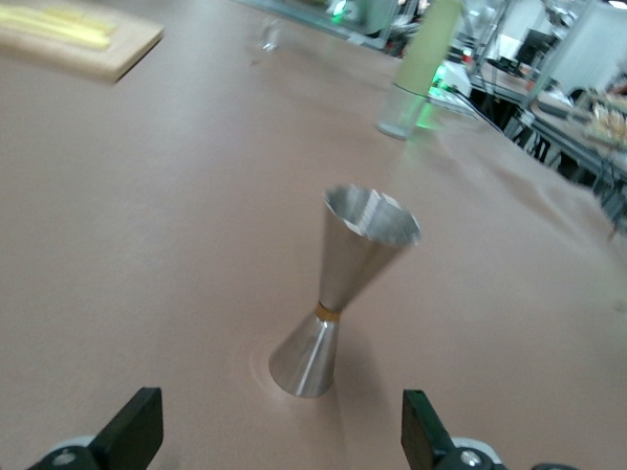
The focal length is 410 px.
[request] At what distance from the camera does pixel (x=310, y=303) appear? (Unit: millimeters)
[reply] ~301 millimeters
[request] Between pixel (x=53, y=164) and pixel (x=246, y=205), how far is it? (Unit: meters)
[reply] ~0.164 meters
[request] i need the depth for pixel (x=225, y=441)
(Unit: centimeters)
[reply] ~19.6 centimeters
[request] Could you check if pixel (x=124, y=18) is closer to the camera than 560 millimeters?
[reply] no
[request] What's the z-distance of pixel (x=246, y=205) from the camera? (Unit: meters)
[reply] ~0.384 meters
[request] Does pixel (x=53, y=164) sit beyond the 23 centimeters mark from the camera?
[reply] yes
